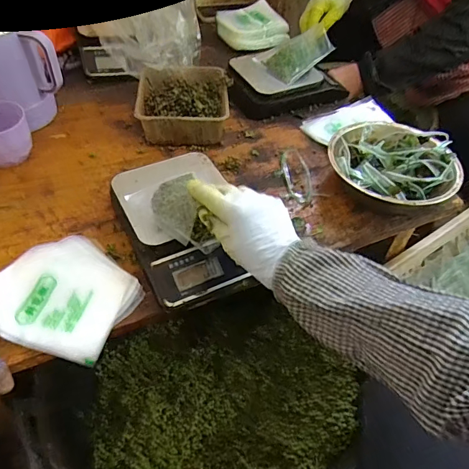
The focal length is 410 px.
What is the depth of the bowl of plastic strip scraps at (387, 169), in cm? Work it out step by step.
Opposite edges: (327, 151), (464, 177)
Actual size ≈ 21.1 cm
Size in the image = √((464 − 327)² + (177 − 151)²) = 139 px
Depth = focal length × actual size / size in the image = 410 × 21.1 / 139 = 62.2 cm
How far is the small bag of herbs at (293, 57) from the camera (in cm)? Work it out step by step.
Opposite edges: (269, 74), (328, 37)
Actual size ≈ 13.1 cm
Size in the image = √((328 − 269)² + (74 − 37)²) = 70 px
Depth = focal length × actual size / size in the image = 410 × 13.1 / 70 = 76.7 cm
